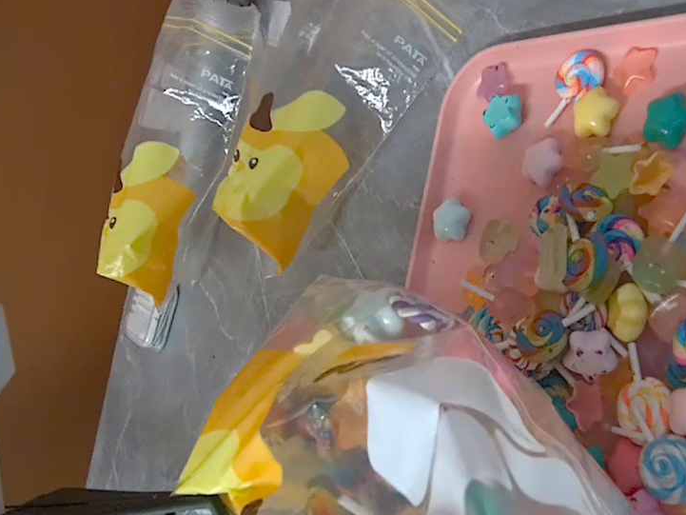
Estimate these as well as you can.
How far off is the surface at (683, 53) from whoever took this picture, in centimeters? Roughly 28.3 centimetres.
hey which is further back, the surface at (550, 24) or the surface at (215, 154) The surface at (215, 154).
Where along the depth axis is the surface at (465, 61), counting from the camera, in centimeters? Roughly 39.8 centimetres.
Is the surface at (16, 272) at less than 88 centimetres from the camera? Yes.
